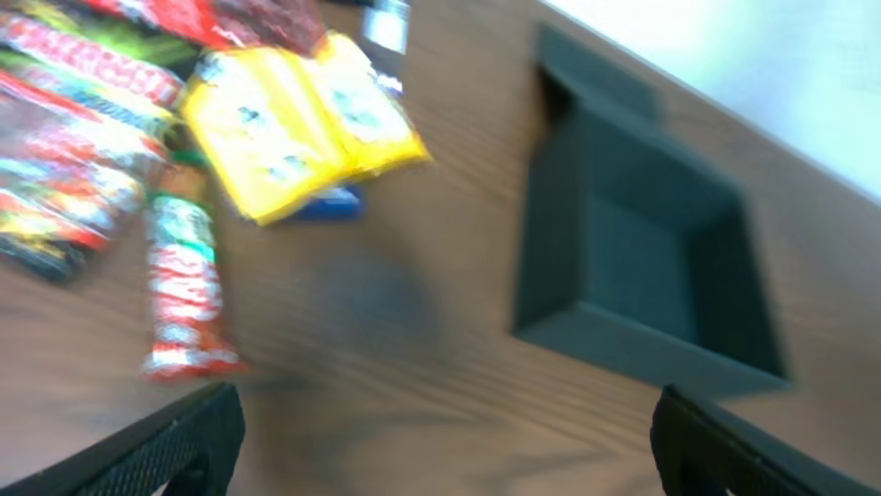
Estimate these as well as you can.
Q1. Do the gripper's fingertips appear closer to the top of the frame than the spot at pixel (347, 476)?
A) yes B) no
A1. A

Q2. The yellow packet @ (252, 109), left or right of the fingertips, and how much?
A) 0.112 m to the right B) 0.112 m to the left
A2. B

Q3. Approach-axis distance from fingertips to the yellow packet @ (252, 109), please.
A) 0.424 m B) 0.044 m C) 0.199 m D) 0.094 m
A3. C

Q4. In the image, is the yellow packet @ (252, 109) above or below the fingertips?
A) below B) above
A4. B

